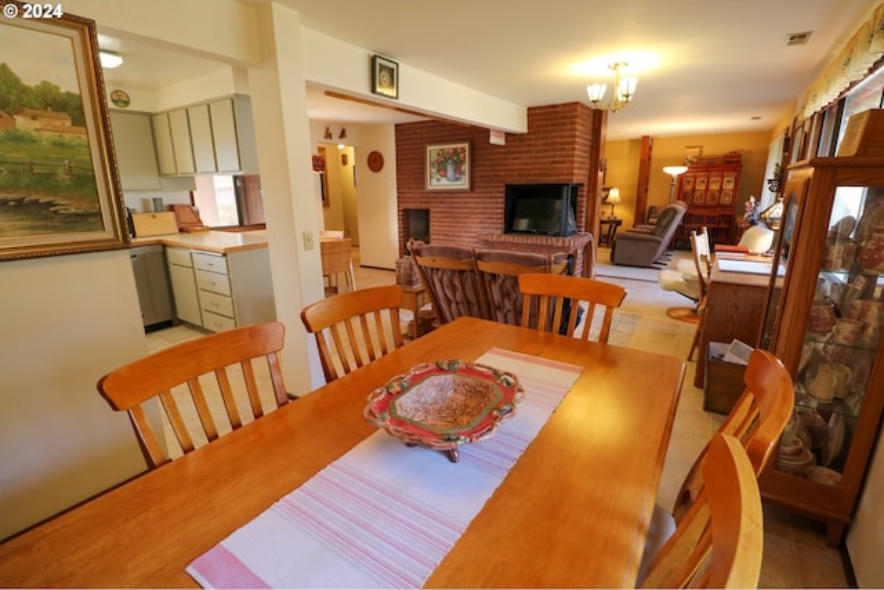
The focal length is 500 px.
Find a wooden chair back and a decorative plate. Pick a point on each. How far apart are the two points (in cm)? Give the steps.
Wooden chair back: at (200, 387), depth ~ 119.3 cm
Decorative plate: at (445, 404), depth ~ 121.3 cm
Offset across the image ~ 58.9 cm
Depth offset = 121.3 - 119.3 = 2.0 cm
Straight-line distance = sqrt(offset across the image**2 + depth offset**2) = sqrt(58.9**2 + 2.0**2) = 58.9 cm
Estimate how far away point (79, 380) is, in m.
1.739
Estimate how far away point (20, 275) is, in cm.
157.6
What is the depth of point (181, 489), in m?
0.991
